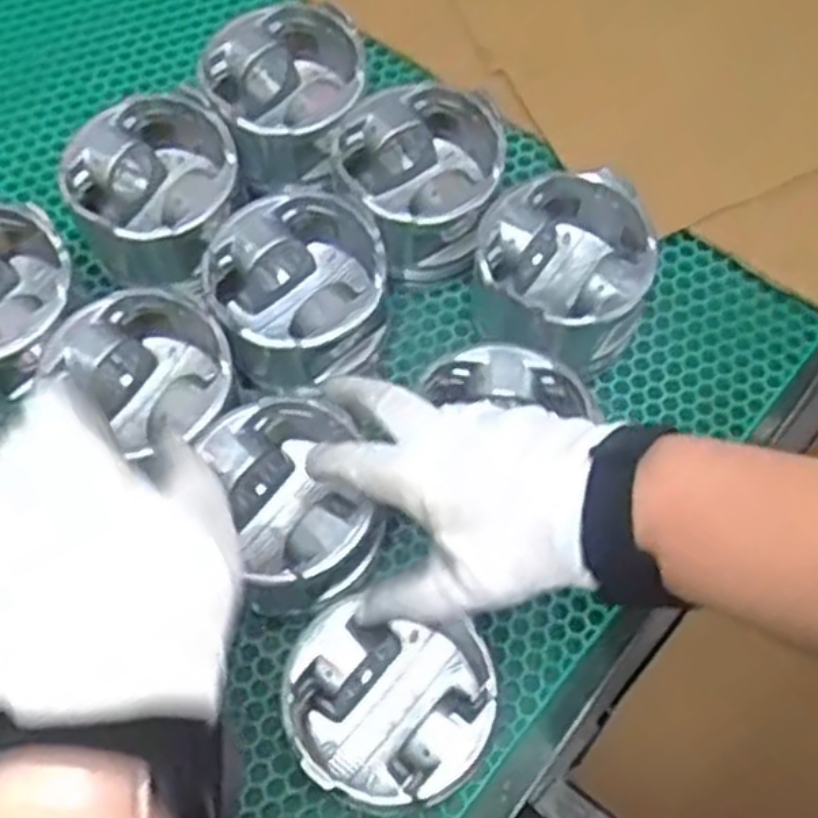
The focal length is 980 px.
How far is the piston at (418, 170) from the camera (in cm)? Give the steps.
Edge pixels: (418, 82), (418, 285)
Real size ≈ 12.6 cm
Size in pixels = 285 - 82 = 203 px
Depth = focal length · real size / size in pixels = 980 · 12.6 / 203 = 60.8 cm
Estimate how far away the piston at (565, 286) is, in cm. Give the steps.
Edge pixels: (587, 171), (587, 378)
Real size ≈ 12.4 cm
Size in pixels = 378 - 171 = 207 px
Depth = focal length · real size / size in pixels = 980 · 12.4 / 207 = 58.7 cm
